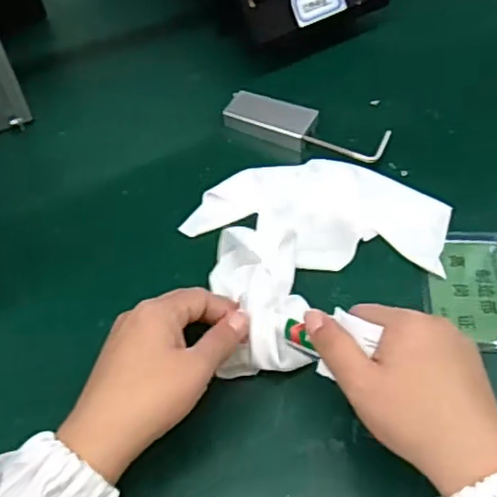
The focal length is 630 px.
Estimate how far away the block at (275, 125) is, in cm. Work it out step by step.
Edge pixels: (225, 106), (311, 130)
Actual size ~ 7.9 cm
Size in pixels = sqrt((311 - 225)**2 + (130 - 106)**2) = 89 px
Depth = focal length * actual size / size in pixels = 630 * 7.9 / 89 = 55.9 cm
